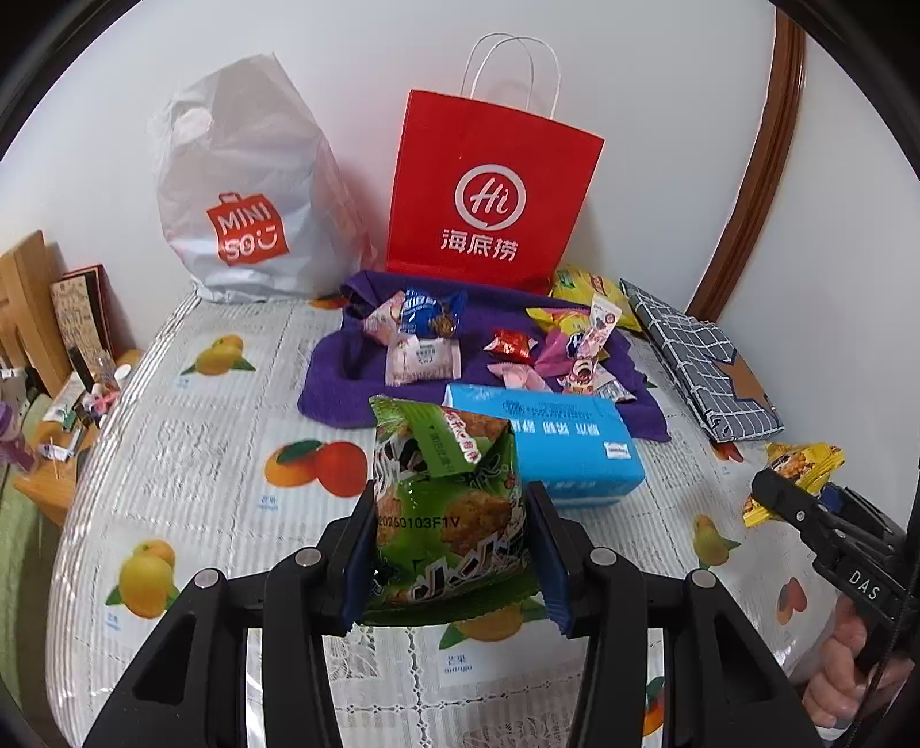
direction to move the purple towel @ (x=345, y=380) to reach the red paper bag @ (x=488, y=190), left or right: right
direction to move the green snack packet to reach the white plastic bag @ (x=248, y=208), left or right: left
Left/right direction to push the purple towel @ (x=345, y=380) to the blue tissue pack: right.
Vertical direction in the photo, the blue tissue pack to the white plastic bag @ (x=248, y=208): up.
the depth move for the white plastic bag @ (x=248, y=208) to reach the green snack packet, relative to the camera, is closer
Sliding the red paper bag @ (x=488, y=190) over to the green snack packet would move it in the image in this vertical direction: down.
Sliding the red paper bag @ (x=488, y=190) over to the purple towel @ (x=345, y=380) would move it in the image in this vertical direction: down.
